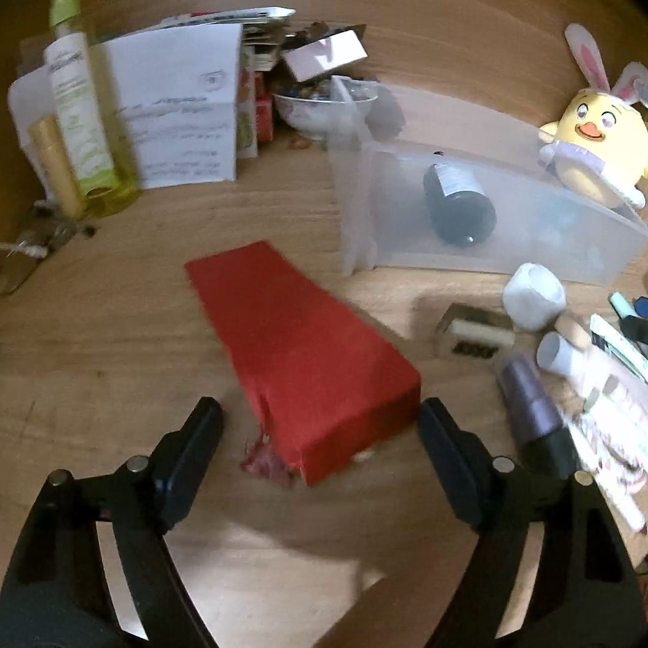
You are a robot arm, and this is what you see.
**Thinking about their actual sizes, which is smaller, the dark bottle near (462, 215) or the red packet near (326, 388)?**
the dark bottle

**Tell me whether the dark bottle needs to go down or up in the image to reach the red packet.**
down

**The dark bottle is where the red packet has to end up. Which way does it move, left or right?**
right

